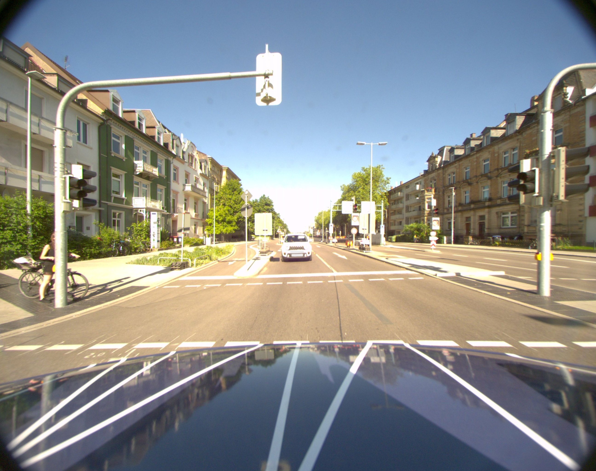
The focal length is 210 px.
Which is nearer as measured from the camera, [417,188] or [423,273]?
[423,273]

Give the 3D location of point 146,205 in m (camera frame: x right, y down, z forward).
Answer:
(-15.96, -3.35, 21.89)

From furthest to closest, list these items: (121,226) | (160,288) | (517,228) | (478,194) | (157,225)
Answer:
1. (478,194)
2. (517,228)
3. (121,226)
4. (157,225)
5. (160,288)

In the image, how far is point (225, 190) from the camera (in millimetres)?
39735

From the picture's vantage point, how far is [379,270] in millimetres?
9523

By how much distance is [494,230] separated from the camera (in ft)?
94.5

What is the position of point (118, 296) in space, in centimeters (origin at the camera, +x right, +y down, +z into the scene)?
(-533, 173, 619)

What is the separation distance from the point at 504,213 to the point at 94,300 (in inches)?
1581

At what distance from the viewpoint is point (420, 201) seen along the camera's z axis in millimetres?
44590

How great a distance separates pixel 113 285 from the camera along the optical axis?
729 centimetres

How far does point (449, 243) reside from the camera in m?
33.9

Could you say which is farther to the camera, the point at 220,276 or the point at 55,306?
the point at 220,276

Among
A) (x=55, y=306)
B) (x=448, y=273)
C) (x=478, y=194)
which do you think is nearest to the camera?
(x=55, y=306)

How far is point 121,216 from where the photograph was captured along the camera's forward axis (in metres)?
20.4

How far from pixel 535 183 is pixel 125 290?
11.5 metres

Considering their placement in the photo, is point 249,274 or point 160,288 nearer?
point 160,288

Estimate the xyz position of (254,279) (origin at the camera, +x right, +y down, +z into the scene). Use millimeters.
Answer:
(-1752, 1635, 8193)

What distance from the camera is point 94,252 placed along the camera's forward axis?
40.5 ft

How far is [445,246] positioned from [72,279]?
36.7m

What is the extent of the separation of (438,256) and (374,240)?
876 inches

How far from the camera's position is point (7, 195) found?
12.0 m

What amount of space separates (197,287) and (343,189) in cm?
6013

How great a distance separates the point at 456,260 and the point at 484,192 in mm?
25612
